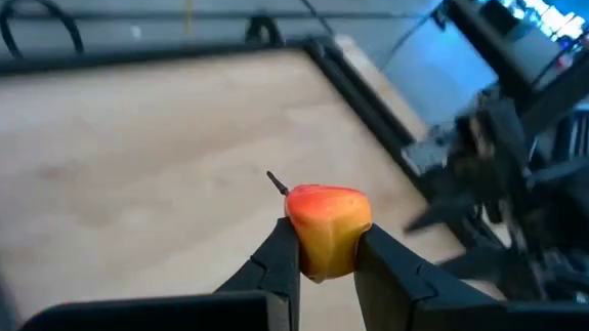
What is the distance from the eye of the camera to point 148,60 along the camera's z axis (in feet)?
1.484

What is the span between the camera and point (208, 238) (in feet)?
1.174

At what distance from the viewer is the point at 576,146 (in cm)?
80.1

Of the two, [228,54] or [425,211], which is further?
[228,54]

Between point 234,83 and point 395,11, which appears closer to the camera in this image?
point 234,83

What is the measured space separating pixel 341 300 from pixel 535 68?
2.716ft

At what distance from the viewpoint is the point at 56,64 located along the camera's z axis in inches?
14.83

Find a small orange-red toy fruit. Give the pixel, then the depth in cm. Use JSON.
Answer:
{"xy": [324, 229], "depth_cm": 9.0}

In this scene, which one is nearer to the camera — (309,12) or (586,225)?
(586,225)

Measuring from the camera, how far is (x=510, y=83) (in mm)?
824

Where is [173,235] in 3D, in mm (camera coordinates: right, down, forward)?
(-125, 73, 343)

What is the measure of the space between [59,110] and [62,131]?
30mm

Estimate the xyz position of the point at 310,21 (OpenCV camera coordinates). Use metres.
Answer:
(0.127, -1.121, 2.594)

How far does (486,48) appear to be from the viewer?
0.884 metres

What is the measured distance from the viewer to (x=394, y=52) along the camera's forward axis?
2963 mm

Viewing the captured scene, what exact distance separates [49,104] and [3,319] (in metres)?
0.220

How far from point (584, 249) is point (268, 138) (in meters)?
0.365

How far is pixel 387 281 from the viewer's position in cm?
6.9
